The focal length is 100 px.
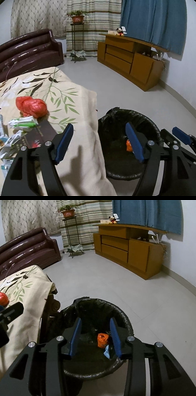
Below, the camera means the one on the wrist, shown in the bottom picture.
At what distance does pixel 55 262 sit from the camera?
6.250 feet

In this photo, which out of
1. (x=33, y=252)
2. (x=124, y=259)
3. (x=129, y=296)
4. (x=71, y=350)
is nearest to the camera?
(x=71, y=350)

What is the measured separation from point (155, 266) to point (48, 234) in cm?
238.0

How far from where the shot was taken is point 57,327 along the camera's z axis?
11.37 inches

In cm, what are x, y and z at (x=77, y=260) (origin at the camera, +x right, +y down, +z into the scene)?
(-41.0, -73.9, 179.7)

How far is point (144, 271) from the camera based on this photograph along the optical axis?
3.611 ft

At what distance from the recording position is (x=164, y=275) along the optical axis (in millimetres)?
1222

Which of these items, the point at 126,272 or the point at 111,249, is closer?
the point at 126,272

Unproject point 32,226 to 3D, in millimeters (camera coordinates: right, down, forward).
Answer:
(-1623, -1772, 1461)

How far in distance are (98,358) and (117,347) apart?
236mm

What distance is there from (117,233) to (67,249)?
1.532 metres

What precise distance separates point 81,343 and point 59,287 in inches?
41.51

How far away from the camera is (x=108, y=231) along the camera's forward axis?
4.058ft

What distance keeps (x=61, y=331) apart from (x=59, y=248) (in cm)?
261.1

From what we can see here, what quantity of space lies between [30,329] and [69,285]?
111.7 centimetres

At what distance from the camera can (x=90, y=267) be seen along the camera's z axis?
1.514 metres

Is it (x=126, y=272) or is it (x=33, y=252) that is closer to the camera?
(x=126, y=272)

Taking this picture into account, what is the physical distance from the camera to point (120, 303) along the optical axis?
91.6cm

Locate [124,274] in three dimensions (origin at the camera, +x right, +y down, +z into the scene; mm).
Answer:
(371, -325, 1281)

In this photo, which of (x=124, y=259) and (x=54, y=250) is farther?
(x=54, y=250)

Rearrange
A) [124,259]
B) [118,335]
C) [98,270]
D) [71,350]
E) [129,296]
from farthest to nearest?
[98,270], [124,259], [129,296], [118,335], [71,350]

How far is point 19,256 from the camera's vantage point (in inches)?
57.90

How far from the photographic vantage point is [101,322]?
318 millimetres
